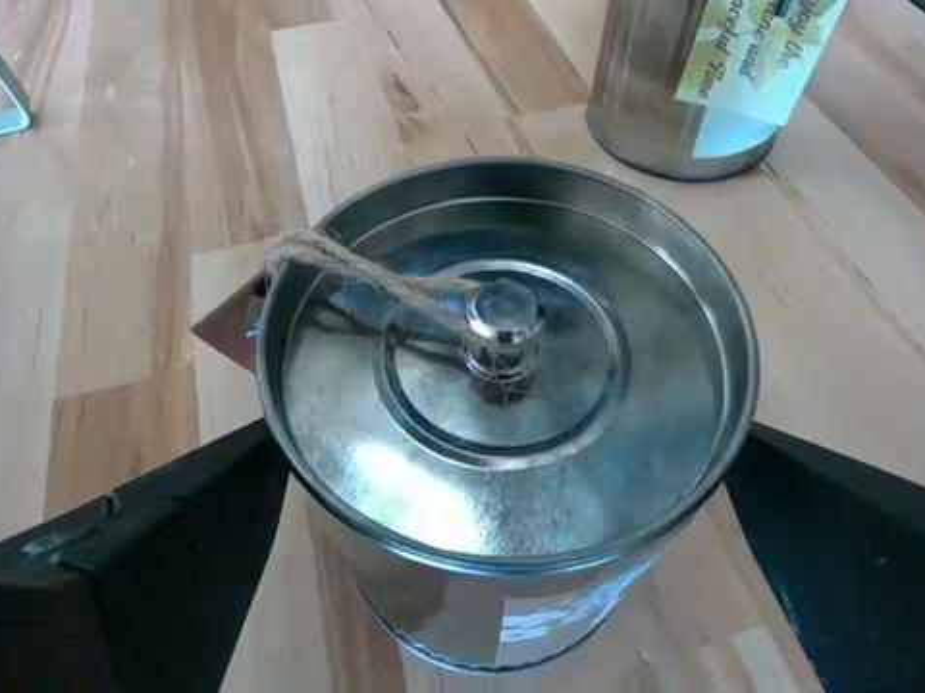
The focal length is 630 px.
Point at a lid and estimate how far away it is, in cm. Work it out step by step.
Location: (519, 453)
Edges: (259, 363), (756, 363)
Span in pixels = 756 - 259 = 497 px
Actual span ≈ 8.0 cm
Depth = focal length · actual span / span in pixels = 630 · 8.0 / 497 = 10.1 cm
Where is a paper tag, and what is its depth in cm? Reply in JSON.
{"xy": [754, 54], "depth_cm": 19.0}
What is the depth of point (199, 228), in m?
0.24
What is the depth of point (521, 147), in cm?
26.0
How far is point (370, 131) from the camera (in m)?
0.27
